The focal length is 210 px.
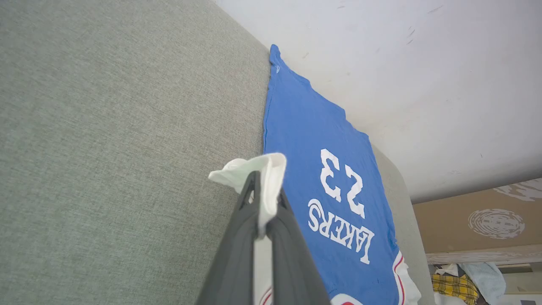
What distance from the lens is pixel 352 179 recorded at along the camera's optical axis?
0.398m

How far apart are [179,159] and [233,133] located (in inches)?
2.76

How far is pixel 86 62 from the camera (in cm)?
17.1

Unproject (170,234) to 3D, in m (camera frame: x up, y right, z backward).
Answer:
(-0.071, -0.081, -0.171)

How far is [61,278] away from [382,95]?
28.85 inches

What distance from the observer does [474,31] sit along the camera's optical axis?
444mm

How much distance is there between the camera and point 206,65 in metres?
0.260

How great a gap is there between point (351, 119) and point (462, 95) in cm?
31.4

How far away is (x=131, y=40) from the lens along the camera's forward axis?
20.6 centimetres

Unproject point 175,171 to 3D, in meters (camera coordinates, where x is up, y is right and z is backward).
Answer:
(-0.021, -0.084, -0.188)

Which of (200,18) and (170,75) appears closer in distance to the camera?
(170,75)

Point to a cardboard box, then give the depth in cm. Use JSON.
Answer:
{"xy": [478, 220], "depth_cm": 88.1}

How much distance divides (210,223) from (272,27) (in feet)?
1.584

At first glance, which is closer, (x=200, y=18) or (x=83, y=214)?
(x=83, y=214)

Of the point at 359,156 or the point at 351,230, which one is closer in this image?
the point at 351,230

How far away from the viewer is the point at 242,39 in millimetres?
353

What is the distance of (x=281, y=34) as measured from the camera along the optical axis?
517 mm

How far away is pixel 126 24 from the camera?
21.0cm
